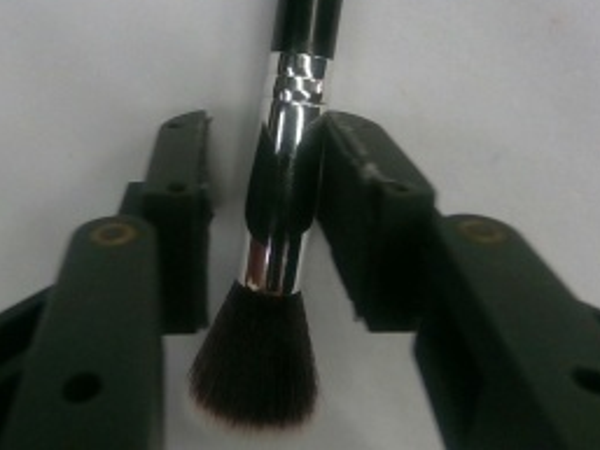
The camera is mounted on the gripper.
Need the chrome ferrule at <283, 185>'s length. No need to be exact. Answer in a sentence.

The maximum extent of the chrome ferrule at <283, 185> is roughly 4 centimetres.

